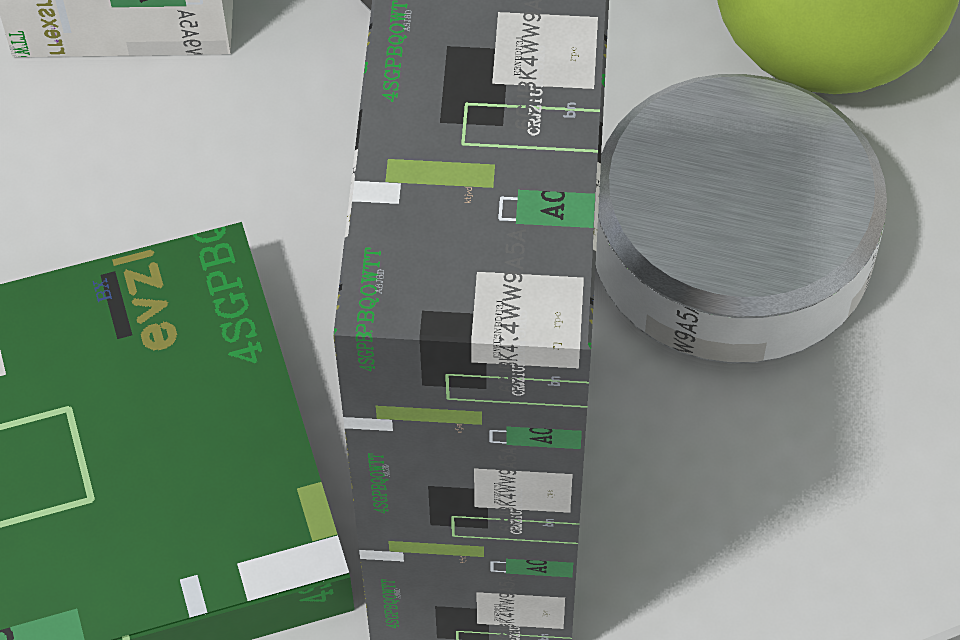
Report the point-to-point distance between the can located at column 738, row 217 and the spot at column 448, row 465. 16.2 centimetres
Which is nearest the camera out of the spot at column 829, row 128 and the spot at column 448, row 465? the spot at column 448, row 465
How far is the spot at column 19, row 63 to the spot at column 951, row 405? 31.0 centimetres
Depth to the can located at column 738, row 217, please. 67.7 centimetres
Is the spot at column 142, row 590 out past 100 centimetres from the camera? nope
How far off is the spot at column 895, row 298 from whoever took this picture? 70.4 centimetres
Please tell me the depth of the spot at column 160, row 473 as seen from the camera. 65.0 centimetres
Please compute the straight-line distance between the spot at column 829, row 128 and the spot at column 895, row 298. 5.5 centimetres
